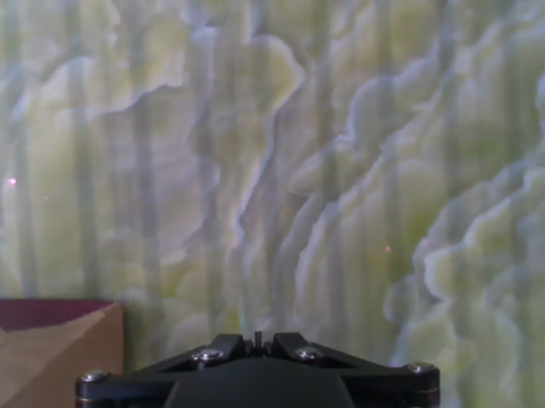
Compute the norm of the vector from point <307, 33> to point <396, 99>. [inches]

The distance is about 2.9 inches.

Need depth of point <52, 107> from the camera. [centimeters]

Roughly 33.6 centimeters.

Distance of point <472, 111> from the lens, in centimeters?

Roughly 33.9 centimeters from the viewpoint.

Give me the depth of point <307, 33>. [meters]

0.334 meters from the camera.

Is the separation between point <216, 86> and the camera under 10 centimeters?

no

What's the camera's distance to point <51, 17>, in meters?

The camera is 0.332 meters from point <51, 17>.

